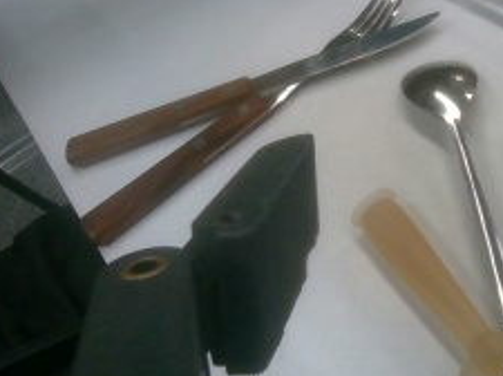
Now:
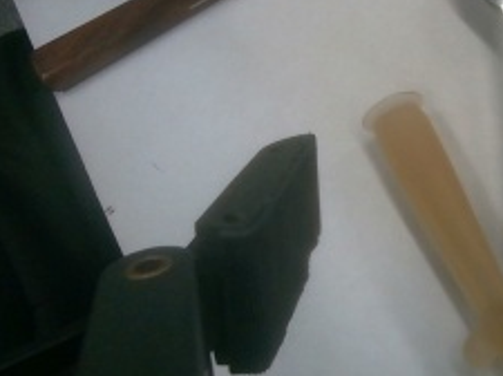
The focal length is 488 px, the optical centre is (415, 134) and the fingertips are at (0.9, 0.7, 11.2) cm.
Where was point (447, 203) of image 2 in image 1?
[425, 266]
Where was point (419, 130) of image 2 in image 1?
[396, 217]
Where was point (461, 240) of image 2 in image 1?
[440, 292]
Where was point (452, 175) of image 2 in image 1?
[426, 245]
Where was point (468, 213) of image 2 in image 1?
[446, 273]
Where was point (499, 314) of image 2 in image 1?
[482, 343]
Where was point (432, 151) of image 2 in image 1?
[408, 229]
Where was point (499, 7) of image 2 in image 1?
[442, 117]
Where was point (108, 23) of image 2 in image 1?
[141, 184]
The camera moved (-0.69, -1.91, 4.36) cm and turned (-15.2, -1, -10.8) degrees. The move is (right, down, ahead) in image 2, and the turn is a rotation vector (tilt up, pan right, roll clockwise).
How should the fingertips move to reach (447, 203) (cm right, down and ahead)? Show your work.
Same point in image 1: (425, 266)
Lens distortion: small
Without the rotation = (425, 266) rotated by (15.2, 1, 10.8) degrees = (421, 135)
Disparity in y = 135 - 203 = -68 px
Pixels from centre = 135 - 134 = 1 px
Depth = (focal length * move down - pixels from centre * move ahead) / disparity = (488 * (-1.91) - 1 * 4.36) / (-68) = (-932.08 - 4.36) / (-68) = -936.44 / (-68) = 13.8 cm
Right of the camera = (x - centre x) * depth / focal length = (447 - 415) * 13.8 / 488 = 0.9 cm
Down from the camera = (y - centre y) * depth / focal length = (203 - 134) * 13.8 / 488 = 2.0 cm
From the fingertips = (right, down, depth) - fingertips = (0.9, 2.0, 13.8) - (0.9, 0.7, 11.2) = (0.0, 1.3, 2.6) cm
Would closing now pinch that exact spot? no
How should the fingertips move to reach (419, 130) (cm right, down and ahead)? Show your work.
Same point in image 1: (396, 217)
Lens distortion: small
Without the rotation = (396, 217) rotated by (15.2, 1, 10.8) degrees = (402, 83)
Disparity in y = 83 - 130 = -47 px
Pixels from centre = 83 - 134 = -51 px
Depth = (focal length * move down - pixels from centre * move ahead) / disparity = (488 * (-1.91) - (-51) * 4.36) / (-47) = (-932.08 - (-222.36)) / (-47) = -709.72 / (-47) = 15.1 cm
Right of the camera = (x - centre x) * depth / focal length = (419 - 415) * 15.1 / 488 = 0.1 cm
Down from the camera = (y - centre y) * depth / focal length = (130 - 134) * 15.1 / 488 = -0.1 cm
From the fingertips = (right, down, depth) - fingertips = (0.1, -0.1, 15.1) - (0.9, 0.7, 11.2) = (-0.8, -0.8, 3.9) cm
Would closing now pinch that exact spot? no
